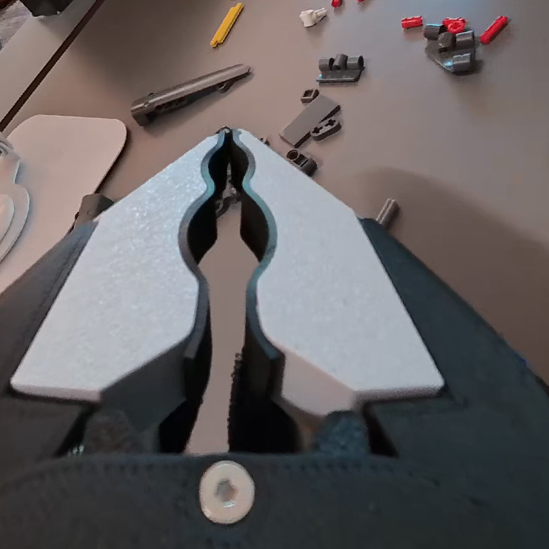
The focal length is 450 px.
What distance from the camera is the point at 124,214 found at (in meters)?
0.09

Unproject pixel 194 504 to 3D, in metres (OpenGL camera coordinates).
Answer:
(-0.009, -0.024, -0.054)

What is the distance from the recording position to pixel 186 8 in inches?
13.49

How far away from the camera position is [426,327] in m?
0.08

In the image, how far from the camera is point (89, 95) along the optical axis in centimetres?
34.8

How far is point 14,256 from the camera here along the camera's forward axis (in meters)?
0.29

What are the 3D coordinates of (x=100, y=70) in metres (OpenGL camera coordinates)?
(-0.157, 0.185, -0.361)

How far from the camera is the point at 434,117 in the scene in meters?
0.20

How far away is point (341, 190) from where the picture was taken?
0.676ft

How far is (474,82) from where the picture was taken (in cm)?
19.9

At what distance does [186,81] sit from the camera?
10.95 inches

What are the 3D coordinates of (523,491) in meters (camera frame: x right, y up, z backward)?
(0.029, -0.024, -0.062)
